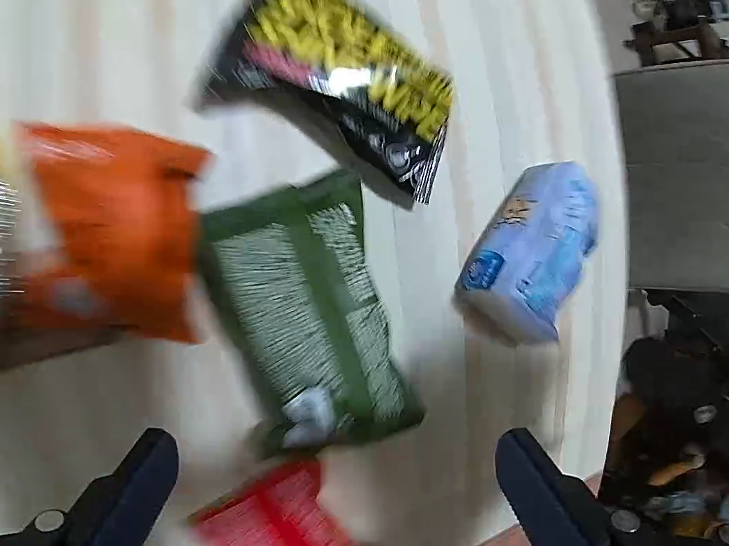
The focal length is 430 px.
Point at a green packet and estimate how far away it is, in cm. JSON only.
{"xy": [311, 304], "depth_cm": 16.6}
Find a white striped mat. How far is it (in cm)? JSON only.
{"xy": [69, 48], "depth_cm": 13.5}
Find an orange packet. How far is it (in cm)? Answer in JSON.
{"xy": [110, 228], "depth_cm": 12.6}
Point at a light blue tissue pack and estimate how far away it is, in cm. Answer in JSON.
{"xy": [533, 249], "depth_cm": 20.1}
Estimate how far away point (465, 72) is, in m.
0.199
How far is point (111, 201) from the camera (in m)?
0.126
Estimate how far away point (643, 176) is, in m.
0.577
